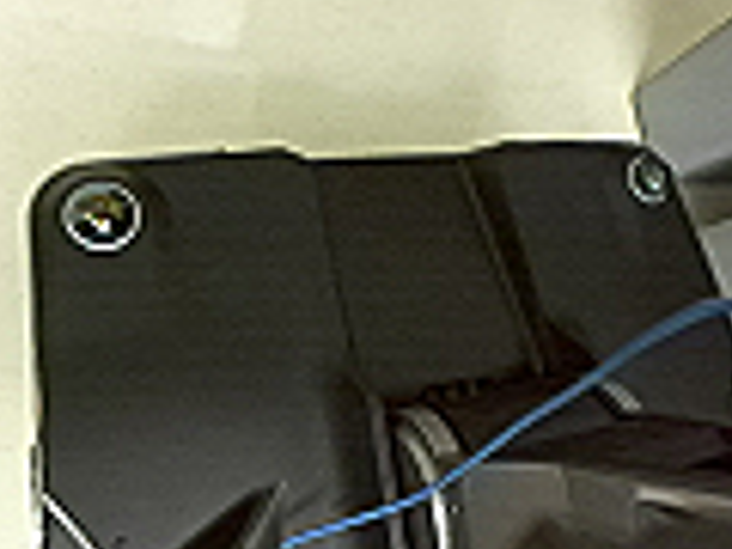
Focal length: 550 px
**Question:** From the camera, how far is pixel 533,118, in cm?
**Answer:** 94.6 centimetres

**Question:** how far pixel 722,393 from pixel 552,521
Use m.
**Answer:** 0.383 metres

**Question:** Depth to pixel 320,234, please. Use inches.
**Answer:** 18.3 inches

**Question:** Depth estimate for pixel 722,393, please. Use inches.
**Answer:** 21.8 inches

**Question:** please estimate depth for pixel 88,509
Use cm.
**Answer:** 37.2 centimetres

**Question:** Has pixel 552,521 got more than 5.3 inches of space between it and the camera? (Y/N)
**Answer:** Y

